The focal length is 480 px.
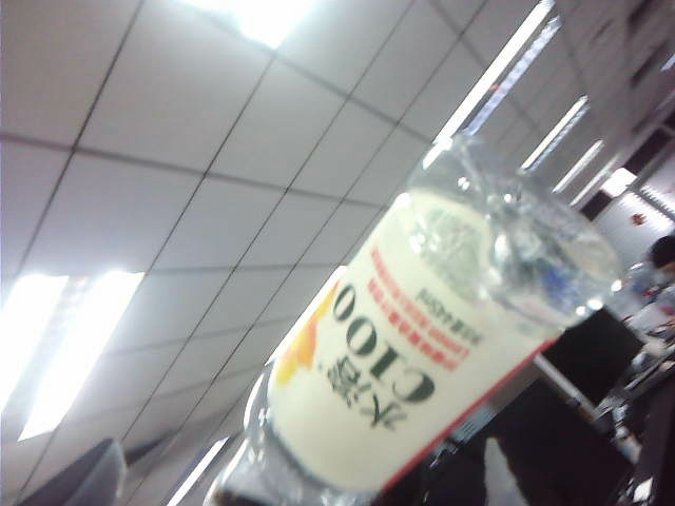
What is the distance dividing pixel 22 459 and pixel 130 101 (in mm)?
2209

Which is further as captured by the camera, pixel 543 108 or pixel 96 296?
pixel 543 108

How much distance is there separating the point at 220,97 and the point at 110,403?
2.007 metres

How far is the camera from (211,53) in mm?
1698

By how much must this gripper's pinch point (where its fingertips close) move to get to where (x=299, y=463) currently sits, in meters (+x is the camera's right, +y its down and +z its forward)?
(-0.008, 0.038, 0.078)

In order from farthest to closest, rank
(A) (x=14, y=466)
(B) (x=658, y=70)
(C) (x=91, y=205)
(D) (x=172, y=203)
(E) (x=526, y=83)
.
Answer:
1. (B) (x=658, y=70)
2. (E) (x=526, y=83)
3. (A) (x=14, y=466)
4. (D) (x=172, y=203)
5. (C) (x=91, y=205)

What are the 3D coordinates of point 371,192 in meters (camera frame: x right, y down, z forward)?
(0.166, -0.407, 3.136)

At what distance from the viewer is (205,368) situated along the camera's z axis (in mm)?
3335

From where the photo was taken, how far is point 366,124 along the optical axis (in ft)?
8.512

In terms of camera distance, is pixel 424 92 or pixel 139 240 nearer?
pixel 139 240

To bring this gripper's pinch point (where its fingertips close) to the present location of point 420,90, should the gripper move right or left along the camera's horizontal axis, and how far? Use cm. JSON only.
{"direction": "right", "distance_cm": 42.6}

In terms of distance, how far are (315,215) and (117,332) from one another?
1.246 meters

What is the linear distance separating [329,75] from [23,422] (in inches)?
87.59

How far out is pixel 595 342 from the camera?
2390mm

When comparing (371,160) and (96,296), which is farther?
(371,160)

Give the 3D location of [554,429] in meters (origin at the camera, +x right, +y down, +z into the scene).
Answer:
(0.621, 0.525, 1.439)

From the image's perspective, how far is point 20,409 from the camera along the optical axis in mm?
2269

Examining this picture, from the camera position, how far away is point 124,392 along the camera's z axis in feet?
9.435

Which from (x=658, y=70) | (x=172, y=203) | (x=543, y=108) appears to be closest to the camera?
(x=172, y=203)

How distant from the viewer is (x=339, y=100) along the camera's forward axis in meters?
2.312

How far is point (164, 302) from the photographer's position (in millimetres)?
2495

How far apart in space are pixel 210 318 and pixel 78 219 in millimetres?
1254

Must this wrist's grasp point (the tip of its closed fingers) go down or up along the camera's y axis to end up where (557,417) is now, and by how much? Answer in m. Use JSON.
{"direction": "down", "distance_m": 0.464}

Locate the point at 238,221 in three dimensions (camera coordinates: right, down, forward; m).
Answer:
(-0.546, -0.164, 2.425)

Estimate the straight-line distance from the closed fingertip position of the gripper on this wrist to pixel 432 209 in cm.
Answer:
6.8

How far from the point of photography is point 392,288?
13.4 cm

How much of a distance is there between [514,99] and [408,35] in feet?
5.147
